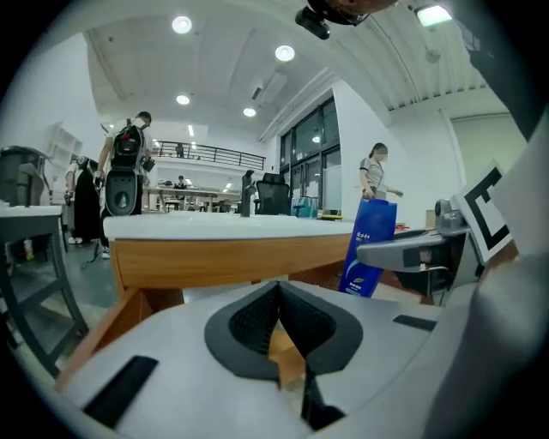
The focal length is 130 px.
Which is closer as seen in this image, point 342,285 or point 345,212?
point 342,285

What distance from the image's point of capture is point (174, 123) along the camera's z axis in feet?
13.727

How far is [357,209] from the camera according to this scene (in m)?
2.430

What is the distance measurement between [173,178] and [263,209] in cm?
597.4

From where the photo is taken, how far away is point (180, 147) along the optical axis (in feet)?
14.760

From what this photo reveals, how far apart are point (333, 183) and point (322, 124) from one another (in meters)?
2.148

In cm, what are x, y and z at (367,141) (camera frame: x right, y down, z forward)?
(190.8, -159.4, 211.1)

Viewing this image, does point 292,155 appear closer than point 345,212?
No

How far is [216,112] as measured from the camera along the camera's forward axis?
4.510 m

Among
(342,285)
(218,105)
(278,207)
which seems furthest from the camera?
(218,105)

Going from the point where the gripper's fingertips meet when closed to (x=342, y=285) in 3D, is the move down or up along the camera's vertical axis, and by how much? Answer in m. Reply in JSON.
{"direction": "down", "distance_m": 0.043}

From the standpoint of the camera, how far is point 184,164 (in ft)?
14.602

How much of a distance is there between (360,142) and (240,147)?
537.4 cm

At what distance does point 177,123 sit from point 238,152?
3.199m

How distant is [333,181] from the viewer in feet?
10.957

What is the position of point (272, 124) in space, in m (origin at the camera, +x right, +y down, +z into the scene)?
(-0.121, -4.106, 4.919)

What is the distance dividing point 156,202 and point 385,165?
23.602 feet

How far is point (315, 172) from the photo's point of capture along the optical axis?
153.96 inches

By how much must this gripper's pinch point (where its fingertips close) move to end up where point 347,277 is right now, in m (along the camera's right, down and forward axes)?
(0.093, 0.028, 0.048)

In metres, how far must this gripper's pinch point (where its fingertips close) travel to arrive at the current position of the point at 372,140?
3.187

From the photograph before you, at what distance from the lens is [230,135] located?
18.011 ft

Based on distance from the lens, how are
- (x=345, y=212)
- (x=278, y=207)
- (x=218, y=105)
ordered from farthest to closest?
(x=218, y=105), (x=345, y=212), (x=278, y=207)

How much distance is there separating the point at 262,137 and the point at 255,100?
1.883 m

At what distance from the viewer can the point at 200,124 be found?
4.741 metres

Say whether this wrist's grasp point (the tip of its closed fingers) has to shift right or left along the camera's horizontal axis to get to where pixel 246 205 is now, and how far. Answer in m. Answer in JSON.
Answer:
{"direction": "left", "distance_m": 0.124}

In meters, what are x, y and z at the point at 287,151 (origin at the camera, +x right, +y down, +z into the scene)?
(0.554, -2.963, 5.284)

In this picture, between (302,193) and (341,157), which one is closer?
(341,157)
